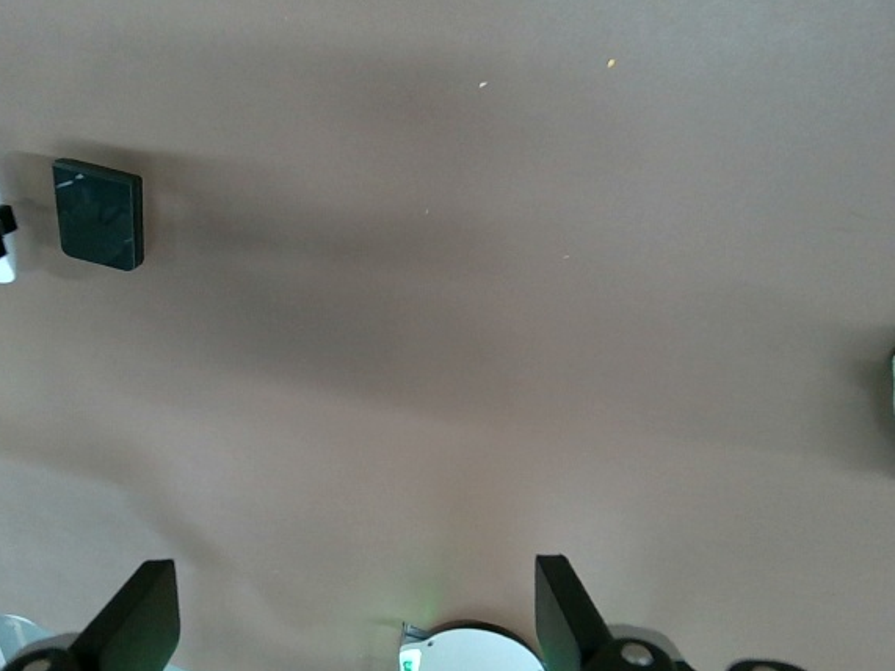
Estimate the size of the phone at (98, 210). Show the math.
True size ≈ 8.5 cm
Edges: (98, 166), (98, 264)
Size in pixels = 264 - 166 = 98 px
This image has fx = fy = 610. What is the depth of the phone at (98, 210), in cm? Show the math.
Distance = focal length × true size / size in pixels = 610 × 8.5 / 98 = 52.9 cm
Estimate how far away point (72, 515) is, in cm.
74.3
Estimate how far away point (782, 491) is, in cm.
50.6
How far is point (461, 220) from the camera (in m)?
0.460
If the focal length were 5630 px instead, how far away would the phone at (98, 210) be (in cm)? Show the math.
Distance = focal length × true size / size in pixels = 5630 × 8.5 / 98 = 488.3 cm
